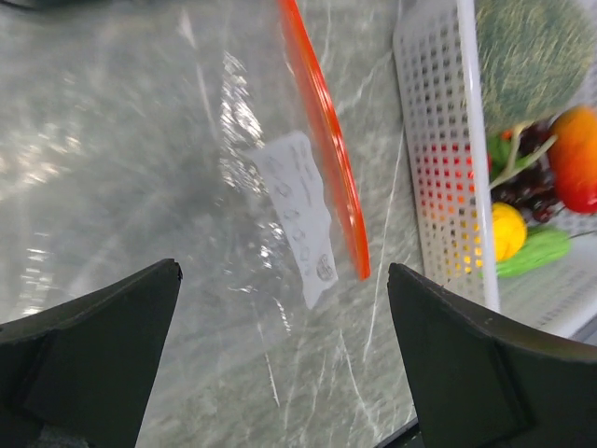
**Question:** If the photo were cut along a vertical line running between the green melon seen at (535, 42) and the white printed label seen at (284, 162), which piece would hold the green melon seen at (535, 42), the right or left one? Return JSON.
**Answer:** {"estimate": "right"}

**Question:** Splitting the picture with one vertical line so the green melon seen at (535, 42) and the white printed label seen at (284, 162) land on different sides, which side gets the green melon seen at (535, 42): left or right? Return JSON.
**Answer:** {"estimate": "right"}

